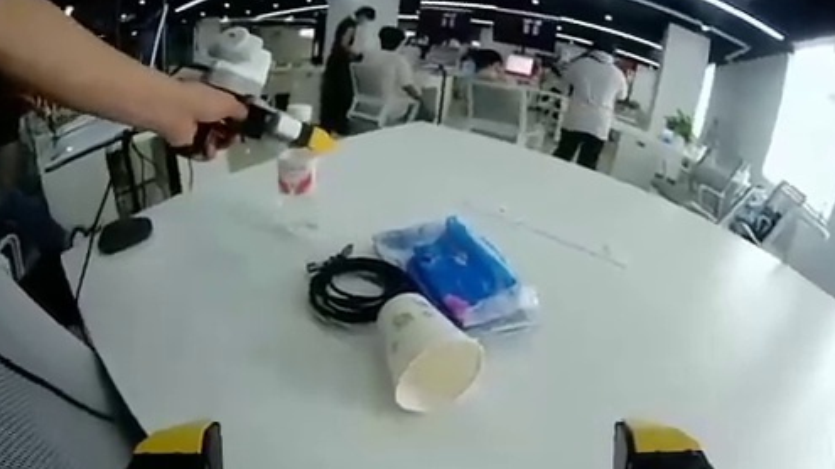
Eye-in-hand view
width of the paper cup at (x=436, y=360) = 6.7 centimeters
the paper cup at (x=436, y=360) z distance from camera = 25.2 centimeters
